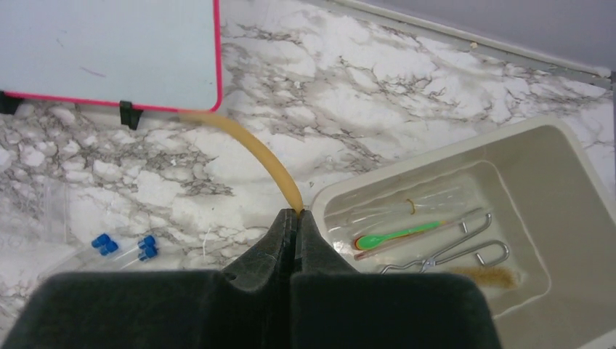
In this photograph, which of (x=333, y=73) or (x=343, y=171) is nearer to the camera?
(x=343, y=171)

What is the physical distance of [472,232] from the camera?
430 millimetres

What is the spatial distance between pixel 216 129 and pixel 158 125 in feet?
0.251

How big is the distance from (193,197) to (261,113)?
5.77 inches

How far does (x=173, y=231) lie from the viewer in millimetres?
395

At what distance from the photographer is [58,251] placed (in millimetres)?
375

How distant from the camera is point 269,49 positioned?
0.473 meters

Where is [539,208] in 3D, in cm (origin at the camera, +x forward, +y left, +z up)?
(37.3, -27.5, -3.8)

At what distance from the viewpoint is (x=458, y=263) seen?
417 millimetres

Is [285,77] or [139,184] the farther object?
[285,77]

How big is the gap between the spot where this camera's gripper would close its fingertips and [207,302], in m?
0.117

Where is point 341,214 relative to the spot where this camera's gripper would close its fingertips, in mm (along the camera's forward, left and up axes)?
(250, -45, -29)

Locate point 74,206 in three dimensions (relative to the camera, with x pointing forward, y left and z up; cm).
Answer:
(38.9, 29.4, -3.8)

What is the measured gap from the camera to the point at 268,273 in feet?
0.248

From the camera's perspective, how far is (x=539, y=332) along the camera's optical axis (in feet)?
1.108

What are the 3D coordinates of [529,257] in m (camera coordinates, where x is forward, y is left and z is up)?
(0.401, -0.282, -0.104)

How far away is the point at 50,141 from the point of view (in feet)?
1.328

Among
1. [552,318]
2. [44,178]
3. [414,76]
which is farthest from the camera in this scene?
[414,76]

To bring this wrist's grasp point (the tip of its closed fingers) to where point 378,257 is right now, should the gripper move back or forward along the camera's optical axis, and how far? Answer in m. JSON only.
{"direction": "forward", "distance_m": 0.259}

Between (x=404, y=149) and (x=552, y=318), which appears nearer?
(x=552, y=318)

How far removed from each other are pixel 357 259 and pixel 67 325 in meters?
0.395

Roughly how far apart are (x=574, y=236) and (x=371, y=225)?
22.2 centimetres

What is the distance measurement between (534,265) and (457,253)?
93 mm

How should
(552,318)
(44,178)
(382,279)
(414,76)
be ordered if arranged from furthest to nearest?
1. (414,76)
2. (44,178)
3. (552,318)
4. (382,279)

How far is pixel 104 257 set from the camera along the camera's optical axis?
37.5 cm

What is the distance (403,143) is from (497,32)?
10.50 inches

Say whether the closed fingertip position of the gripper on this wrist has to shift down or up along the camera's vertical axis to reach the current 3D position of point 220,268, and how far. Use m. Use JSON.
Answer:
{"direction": "down", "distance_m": 0.096}
